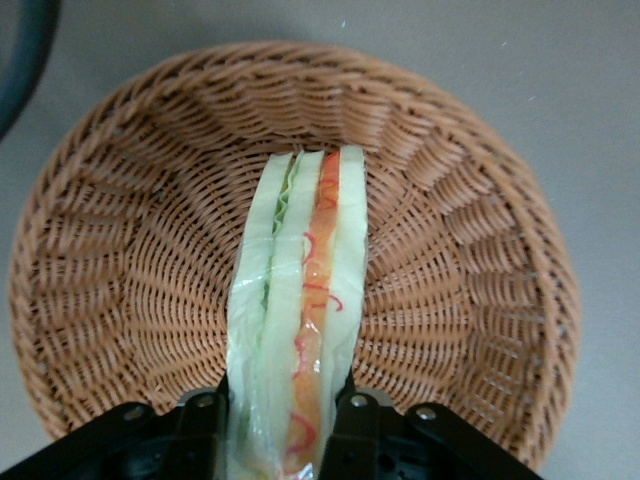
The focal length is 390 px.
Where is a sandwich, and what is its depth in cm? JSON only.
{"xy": [299, 300], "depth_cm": 13.8}
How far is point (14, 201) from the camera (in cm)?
25.6
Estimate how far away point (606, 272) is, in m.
0.23
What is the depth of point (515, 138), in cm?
22.1
